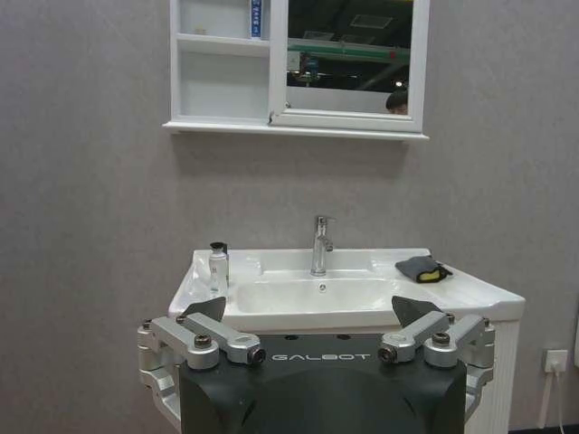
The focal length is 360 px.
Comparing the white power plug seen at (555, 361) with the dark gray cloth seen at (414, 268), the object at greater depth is the white power plug.
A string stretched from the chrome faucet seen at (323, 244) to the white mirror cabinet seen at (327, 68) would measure 531 mm.
